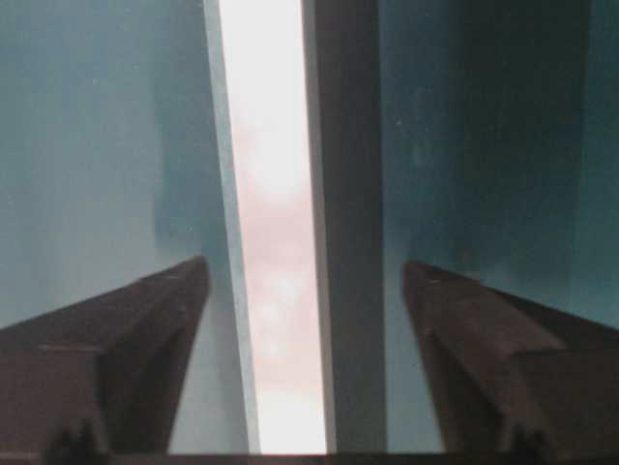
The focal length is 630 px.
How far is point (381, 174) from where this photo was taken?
16.2cm

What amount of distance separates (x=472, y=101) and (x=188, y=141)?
72 millimetres

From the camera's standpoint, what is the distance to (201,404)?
0.187 meters

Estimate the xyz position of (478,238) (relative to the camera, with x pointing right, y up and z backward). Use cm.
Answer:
(4.6, 0.1, -16.6)

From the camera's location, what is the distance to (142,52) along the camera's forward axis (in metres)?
0.156

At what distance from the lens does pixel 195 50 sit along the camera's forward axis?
0.508ft

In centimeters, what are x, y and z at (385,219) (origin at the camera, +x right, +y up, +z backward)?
(2.1, 0.6, -16.6)

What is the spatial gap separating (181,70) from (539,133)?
3.57 inches

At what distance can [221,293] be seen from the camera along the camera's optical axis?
18.1 cm

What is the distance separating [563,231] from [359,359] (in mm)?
66

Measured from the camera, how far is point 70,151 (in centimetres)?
16.5

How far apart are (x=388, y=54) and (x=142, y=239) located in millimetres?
81

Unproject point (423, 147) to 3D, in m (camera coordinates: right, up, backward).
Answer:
(0.030, 0.024, -0.159)

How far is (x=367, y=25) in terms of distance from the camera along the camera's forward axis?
0.151 m

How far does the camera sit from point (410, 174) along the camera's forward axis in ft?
0.530

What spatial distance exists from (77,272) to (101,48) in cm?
6.1

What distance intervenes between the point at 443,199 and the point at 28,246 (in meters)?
0.114

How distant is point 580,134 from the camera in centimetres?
15.6
